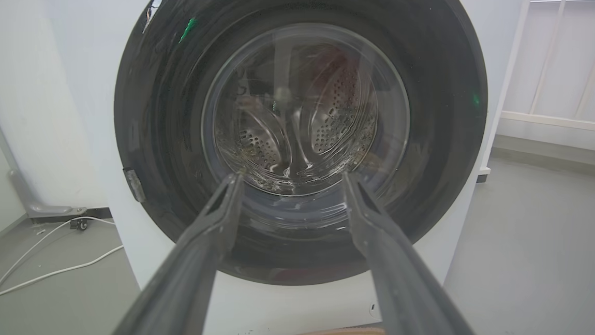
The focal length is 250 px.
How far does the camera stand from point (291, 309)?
52.3 cm

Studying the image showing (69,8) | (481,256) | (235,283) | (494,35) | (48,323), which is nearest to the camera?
(69,8)

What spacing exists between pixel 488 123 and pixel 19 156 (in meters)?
1.424

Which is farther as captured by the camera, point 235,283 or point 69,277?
point 69,277

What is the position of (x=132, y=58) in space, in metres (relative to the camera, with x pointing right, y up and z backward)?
(-0.189, 0.124, -0.283)

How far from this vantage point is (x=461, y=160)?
373mm

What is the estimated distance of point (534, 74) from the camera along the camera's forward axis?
131.7cm

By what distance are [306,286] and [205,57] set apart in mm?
438

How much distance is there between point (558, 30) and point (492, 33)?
1455mm

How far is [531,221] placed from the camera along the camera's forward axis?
93.5 centimetres

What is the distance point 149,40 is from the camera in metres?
0.276

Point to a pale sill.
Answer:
(563, 124)

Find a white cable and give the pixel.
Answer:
(47, 275)

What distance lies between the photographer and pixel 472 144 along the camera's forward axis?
1.193ft

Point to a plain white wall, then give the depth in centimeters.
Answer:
(15, 99), 80.0 centimeters

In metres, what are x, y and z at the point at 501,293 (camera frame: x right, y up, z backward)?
(0.563, -0.348, -0.676)

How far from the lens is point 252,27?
0.990 ft

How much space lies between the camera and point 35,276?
0.775m

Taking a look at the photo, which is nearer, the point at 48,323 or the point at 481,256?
the point at 48,323

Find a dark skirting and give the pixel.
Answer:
[101,212]

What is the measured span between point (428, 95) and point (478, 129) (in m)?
0.091
